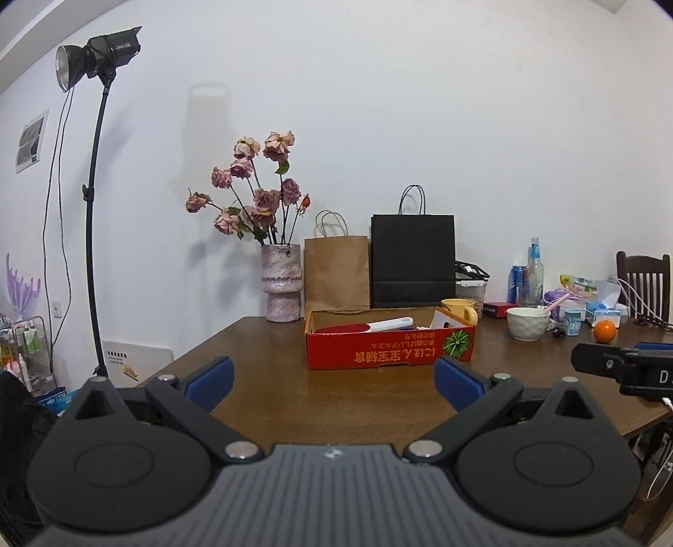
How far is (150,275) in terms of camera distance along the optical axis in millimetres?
1102

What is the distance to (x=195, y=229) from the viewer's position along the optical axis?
1.071 meters

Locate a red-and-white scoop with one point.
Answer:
(366, 327)

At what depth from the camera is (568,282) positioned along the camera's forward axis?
911 millimetres

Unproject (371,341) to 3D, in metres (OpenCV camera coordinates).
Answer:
(0.065, 0.110, 0.558)

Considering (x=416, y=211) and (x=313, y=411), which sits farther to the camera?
(x=416, y=211)

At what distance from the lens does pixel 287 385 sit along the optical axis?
493 millimetres

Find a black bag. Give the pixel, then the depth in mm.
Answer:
(413,261), 913 mm

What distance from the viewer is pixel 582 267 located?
0.965 meters

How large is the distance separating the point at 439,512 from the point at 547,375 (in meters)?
0.570

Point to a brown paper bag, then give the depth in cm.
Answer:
(337, 272), 97.9 cm

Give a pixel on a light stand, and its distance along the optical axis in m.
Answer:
(89, 211), 0.742 m

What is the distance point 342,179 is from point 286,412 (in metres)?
0.807

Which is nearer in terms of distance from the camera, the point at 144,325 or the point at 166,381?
the point at 166,381

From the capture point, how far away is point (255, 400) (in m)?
0.437

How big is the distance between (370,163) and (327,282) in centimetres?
42.6

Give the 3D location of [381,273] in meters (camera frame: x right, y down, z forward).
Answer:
(0.135, -0.021, 0.926)

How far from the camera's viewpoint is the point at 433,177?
98.9 centimetres

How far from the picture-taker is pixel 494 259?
1000mm

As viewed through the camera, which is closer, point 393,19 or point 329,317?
point 329,317

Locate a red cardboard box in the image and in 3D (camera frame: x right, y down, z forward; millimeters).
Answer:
(389, 349), at (99, 127, 562)

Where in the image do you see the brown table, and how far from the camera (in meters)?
(295,404), 0.428 meters

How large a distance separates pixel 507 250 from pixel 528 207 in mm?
186
